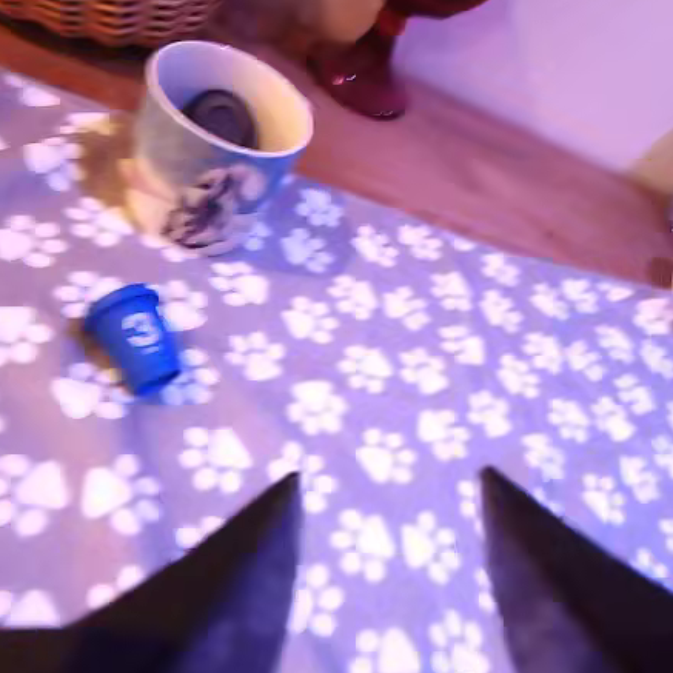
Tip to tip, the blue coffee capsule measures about 46 millimetres.
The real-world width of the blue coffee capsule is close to 29 millimetres.
